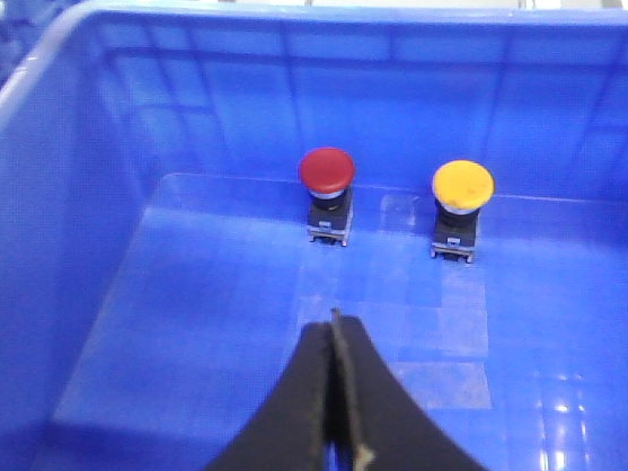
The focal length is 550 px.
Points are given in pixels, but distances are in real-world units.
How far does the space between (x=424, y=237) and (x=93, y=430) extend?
0.822 feet

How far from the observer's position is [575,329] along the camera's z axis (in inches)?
13.88

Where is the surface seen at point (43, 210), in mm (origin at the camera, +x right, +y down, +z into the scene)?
(-158, -15, 330)

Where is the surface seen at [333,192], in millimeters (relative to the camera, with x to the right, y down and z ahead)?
(12, -28, 353)

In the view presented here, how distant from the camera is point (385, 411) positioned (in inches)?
3.15

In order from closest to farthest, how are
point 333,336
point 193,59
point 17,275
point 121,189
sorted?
1. point 333,336
2. point 17,275
3. point 193,59
4. point 121,189

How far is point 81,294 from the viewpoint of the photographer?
1.219 ft

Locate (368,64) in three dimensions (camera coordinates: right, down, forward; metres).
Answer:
(0.034, -0.106, 0.339)

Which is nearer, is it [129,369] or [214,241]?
[129,369]

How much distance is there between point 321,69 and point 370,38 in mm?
39

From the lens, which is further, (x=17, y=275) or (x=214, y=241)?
(x=214, y=241)

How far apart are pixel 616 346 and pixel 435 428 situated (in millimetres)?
320

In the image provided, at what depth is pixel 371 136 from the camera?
388 millimetres

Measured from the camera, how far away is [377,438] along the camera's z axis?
0.242ft

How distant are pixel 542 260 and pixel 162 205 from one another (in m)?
0.290

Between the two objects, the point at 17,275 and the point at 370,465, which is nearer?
the point at 370,465

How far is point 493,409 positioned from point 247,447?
293mm

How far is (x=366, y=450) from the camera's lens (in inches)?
2.81

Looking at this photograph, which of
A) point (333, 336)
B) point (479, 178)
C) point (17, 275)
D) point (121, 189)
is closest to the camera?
point (333, 336)

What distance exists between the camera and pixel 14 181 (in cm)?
30.6

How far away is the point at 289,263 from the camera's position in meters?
0.404

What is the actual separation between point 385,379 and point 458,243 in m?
0.294

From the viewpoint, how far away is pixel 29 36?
0.387 metres
